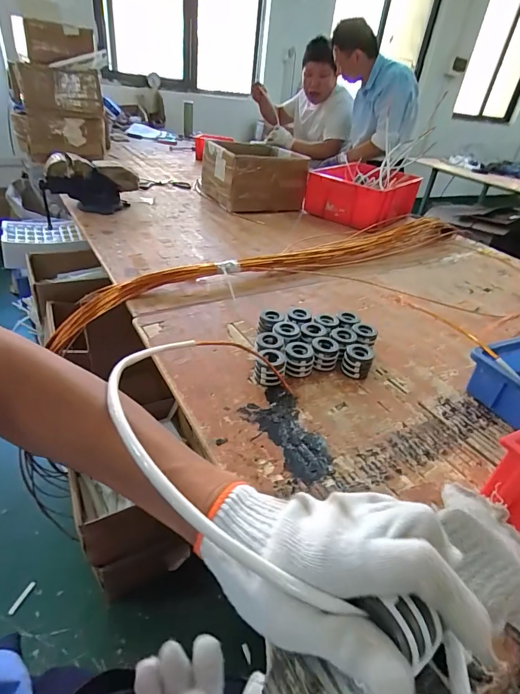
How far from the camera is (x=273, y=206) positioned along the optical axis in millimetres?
1560

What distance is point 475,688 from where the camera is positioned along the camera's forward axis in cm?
22.9

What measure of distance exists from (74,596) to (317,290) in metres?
1.076

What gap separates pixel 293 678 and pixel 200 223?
129.3 cm

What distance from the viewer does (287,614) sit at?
0.209 m

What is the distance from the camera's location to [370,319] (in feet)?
2.784

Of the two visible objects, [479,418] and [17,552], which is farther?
[17,552]

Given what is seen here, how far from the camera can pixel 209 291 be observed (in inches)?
35.21

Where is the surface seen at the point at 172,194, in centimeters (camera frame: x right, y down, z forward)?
(-36.8, -64.4, 161.8)

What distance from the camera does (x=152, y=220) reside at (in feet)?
4.102

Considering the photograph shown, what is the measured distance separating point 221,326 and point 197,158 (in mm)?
1829

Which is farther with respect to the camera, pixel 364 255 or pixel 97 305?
pixel 364 255

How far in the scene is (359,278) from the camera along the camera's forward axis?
40.37 inches

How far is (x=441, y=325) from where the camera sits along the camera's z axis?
85.1 centimetres

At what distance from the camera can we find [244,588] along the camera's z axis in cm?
22.7

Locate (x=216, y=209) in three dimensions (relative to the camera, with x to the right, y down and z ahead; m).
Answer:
(-0.167, -0.532, 1.489)

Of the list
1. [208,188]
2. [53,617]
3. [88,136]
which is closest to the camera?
[53,617]

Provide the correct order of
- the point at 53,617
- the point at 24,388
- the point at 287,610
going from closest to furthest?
the point at 287,610
the point at 24,388
the point at 53,617

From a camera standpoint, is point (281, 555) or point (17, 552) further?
point (17, 552)

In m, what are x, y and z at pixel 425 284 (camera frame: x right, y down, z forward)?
(0.449, -0.170, 1.040)

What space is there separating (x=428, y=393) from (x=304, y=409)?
0.232 m

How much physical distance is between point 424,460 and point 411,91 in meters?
1.842

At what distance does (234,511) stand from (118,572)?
1069 millimetres
